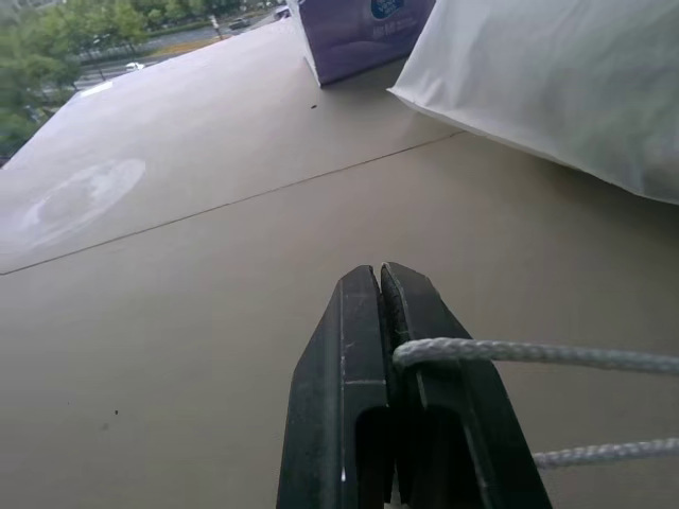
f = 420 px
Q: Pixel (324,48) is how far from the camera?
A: 12.6 in
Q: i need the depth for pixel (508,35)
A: 7.0 in
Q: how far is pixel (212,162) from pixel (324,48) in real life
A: 4.9 in
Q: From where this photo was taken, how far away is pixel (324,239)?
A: 8.2 in
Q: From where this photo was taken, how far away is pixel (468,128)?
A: 8.5 in
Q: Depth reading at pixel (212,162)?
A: 12.2 in
